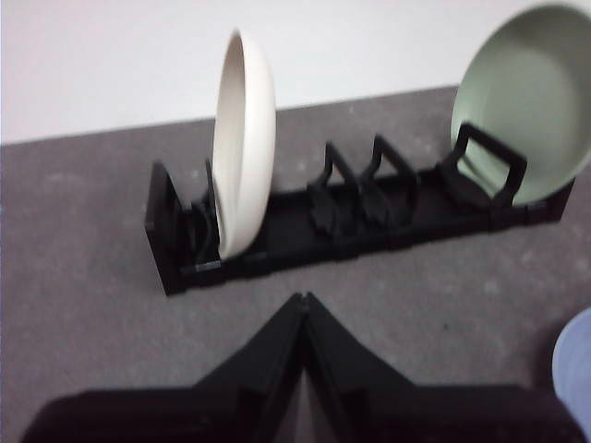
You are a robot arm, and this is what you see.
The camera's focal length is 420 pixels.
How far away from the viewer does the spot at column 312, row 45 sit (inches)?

27.1 inches

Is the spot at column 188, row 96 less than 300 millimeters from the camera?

No

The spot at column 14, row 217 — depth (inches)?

19.1 inches

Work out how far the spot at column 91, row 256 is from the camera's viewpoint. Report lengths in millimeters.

422 millimeters

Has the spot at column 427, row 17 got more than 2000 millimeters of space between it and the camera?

No

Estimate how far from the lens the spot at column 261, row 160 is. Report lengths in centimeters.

28.3 centimeters

